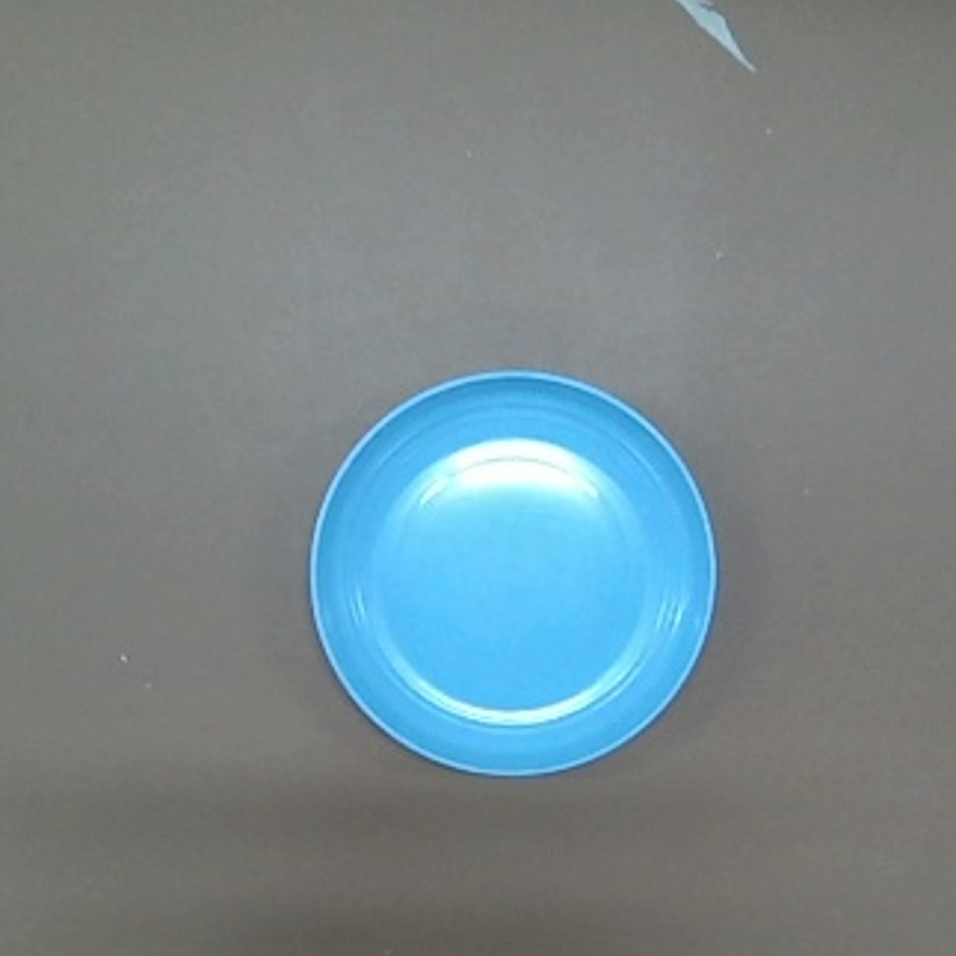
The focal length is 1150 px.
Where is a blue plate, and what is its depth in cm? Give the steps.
Location: (510, 551)
Edge pixels: (312, 574), (714, 574)
Apparent size = 714 − 312 = 402 px
Actual size ≈ 19.7 cm
Distance from the camera = focal length × actual size ÷ apparent size = 1150 × 19.7 ÷ 402 = 56.4 cm
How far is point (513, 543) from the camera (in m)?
0.58
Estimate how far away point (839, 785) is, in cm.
60.7
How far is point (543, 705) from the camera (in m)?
0.58
